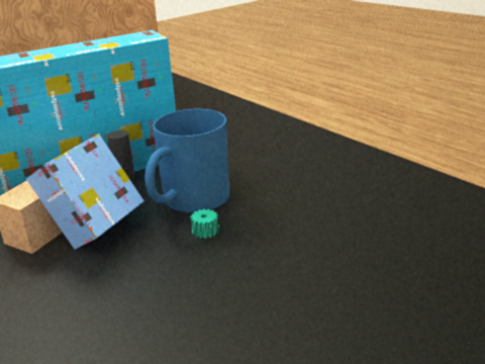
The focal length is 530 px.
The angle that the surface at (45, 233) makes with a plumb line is 0 deg.
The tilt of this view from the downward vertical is 62 deg.
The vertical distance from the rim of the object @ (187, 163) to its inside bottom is 9.3 centimetres.
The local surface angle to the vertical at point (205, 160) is 1 deg.
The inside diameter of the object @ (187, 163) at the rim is 8.0 centimetres.
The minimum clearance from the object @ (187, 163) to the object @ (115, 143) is 5.2 centimetres.
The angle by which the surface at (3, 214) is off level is 90 deg.
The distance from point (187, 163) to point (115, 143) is 12.0 centimetres.
